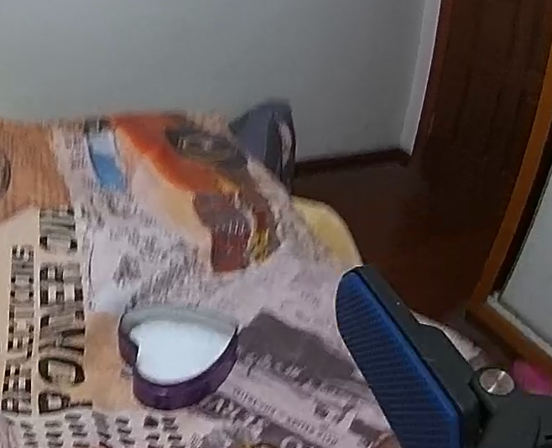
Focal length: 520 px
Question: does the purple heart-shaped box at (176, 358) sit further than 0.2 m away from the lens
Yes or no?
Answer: yes

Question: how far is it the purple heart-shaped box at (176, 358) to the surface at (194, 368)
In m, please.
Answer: 0.02

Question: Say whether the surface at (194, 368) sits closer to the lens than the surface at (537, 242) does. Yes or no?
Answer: yes

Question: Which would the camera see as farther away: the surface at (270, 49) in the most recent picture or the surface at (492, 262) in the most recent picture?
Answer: surface at (270, 49) in the most recent picture

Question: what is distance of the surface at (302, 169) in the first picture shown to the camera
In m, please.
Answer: 2.20

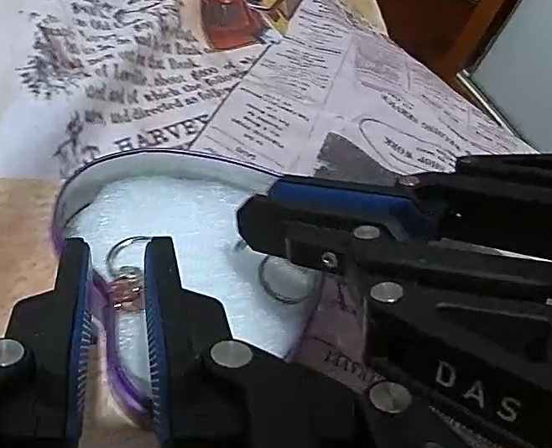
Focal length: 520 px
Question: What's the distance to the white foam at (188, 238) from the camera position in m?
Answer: 0.19

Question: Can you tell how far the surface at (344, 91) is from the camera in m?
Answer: 0.28

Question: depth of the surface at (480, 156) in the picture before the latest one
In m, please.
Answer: 2.09

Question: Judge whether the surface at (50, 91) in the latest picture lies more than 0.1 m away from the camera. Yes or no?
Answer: yes

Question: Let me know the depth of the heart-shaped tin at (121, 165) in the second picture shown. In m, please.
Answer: 0.18

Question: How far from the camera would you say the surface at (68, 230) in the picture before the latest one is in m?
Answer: 0.53

